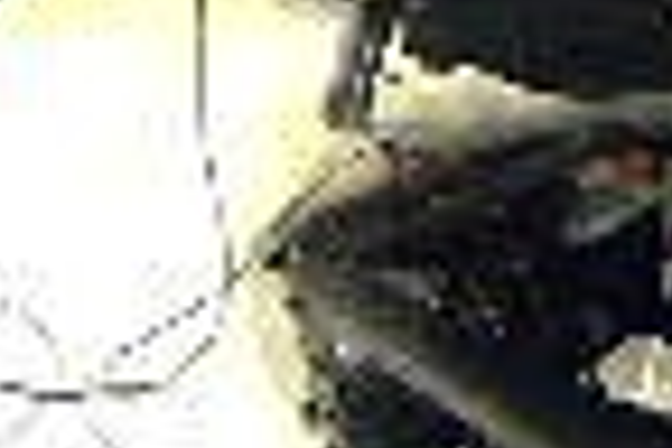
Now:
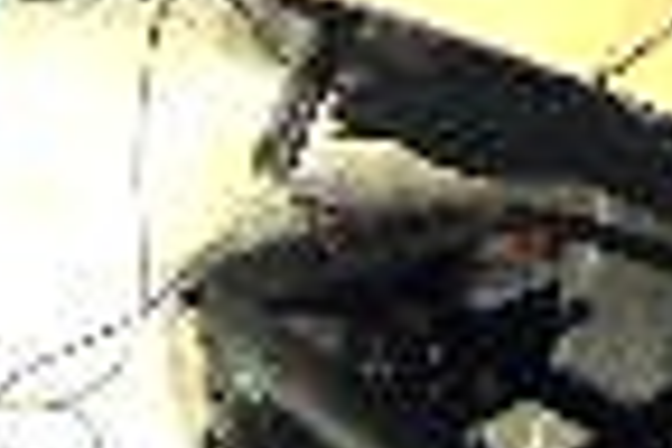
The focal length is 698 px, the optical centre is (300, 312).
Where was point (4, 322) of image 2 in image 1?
[87, 310]
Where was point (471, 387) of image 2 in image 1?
[579, 327]
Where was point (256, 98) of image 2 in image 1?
[320, 43]
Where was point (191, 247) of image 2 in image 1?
[271, 209]
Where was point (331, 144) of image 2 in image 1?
[406, 83]
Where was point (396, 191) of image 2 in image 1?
[482, 124]
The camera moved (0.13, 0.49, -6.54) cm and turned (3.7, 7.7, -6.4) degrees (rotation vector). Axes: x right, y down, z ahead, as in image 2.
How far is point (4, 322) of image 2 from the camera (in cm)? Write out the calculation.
In image 1: (87, 310)
Lens distortion: too large to triangulate
Depth ~ 111.1 cm
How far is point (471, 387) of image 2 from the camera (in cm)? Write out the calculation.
In image 1: (579, 327)
Lens distortion: too large to triangulate
Depth ~ 144.3 cm
